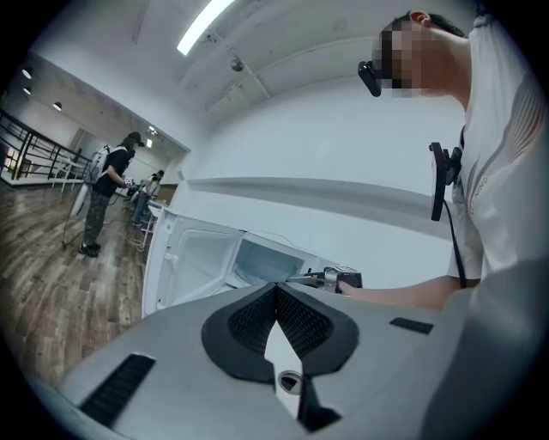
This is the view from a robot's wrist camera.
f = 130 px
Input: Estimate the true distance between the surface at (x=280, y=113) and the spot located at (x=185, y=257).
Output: 178.0cm
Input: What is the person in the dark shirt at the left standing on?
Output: The wood-look floor
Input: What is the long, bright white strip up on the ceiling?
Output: It is a ceiling light.
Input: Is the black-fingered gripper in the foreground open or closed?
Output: Closed
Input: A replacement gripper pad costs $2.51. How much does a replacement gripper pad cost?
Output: A replacement gripper pad costs $2.51.
